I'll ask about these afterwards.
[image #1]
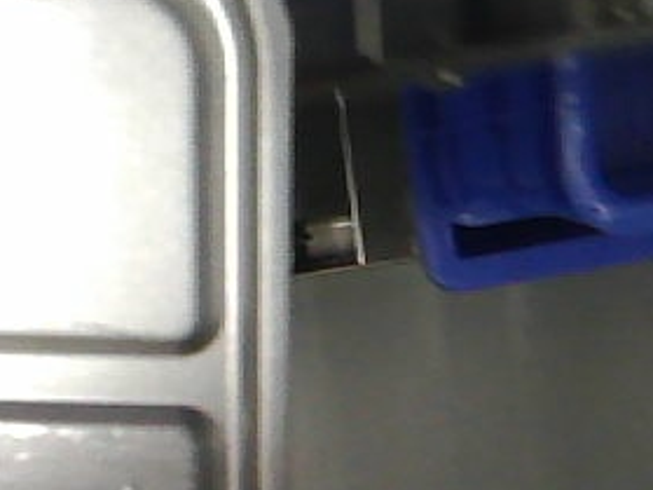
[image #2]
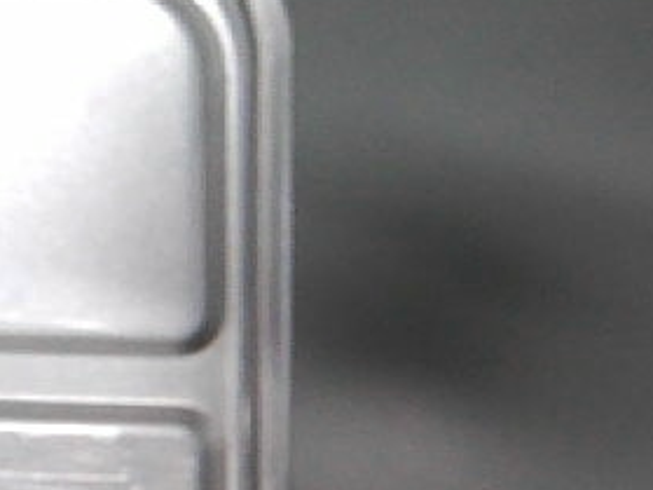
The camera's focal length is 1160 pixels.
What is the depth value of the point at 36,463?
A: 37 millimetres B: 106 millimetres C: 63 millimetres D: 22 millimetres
B
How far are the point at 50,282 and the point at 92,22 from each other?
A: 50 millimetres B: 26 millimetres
B
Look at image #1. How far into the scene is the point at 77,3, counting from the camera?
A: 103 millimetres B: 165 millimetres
A
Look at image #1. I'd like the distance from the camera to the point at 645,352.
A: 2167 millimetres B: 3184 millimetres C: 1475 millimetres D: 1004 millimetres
D
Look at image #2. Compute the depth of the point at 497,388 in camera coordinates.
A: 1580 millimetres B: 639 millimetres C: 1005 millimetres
C
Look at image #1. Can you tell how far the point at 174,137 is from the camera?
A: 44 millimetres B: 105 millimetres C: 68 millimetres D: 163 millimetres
B
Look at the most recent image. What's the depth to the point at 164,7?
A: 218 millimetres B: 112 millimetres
B
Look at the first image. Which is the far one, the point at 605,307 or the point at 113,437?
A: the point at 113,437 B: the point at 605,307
B
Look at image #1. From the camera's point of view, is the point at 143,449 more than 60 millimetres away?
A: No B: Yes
B
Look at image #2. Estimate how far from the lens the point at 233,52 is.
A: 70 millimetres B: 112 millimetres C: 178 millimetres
B
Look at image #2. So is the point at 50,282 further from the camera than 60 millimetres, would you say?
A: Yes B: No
A
